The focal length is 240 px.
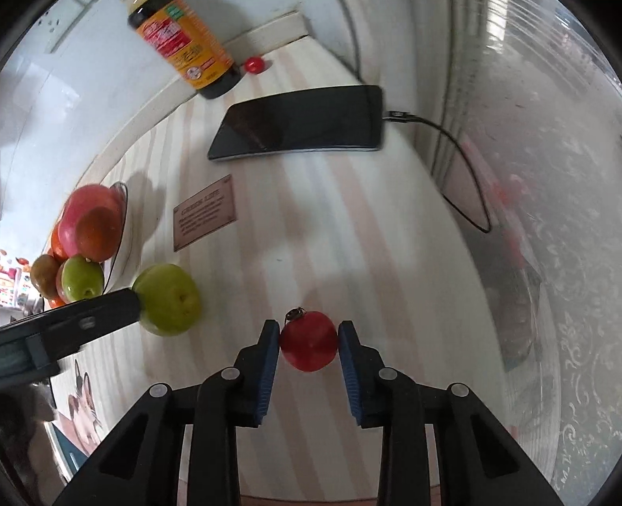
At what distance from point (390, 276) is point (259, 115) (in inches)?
6.99

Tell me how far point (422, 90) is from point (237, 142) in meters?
0.214

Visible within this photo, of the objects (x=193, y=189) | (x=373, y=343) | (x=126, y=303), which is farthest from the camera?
(x=193, y=189)

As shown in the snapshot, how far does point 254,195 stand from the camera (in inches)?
7.21

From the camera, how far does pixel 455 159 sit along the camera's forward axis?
0.259 meters

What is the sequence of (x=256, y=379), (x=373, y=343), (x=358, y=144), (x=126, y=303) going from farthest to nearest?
(x=358, y=144) → (x=373, y=343) → (x=126, y=303) → (x=256, y=379)

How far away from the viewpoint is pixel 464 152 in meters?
0.234

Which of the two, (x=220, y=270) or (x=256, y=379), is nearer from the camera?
(x=256, y=379)

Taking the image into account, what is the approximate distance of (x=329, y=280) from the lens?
14.9 cm

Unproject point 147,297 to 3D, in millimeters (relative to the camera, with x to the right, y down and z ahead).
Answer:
(-107, 28, 133)

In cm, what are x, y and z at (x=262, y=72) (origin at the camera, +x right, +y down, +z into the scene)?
(-5.7, -21.9, 23.4)

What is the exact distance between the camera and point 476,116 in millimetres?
181

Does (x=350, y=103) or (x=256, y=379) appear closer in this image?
(x=256, y=379)

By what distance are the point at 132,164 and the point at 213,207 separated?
23.3 cm

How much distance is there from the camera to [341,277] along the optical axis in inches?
5.79

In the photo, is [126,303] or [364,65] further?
[364,65]

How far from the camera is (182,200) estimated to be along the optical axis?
212 mm

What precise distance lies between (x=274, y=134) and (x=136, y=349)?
245 millimetres

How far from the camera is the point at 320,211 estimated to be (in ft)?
0.533

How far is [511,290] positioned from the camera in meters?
0.209

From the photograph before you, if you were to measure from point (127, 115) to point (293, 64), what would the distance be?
0.894ft

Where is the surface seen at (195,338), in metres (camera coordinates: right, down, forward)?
(-0.090, 0.066, 0.169)

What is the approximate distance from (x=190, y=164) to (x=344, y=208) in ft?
0.570
